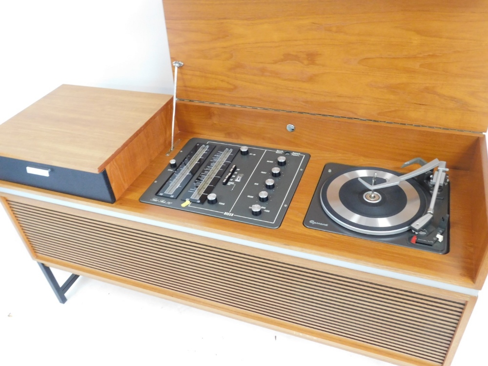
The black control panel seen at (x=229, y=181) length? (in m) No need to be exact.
about 0.4 m
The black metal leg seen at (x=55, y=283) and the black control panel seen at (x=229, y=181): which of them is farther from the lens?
the black metal leg
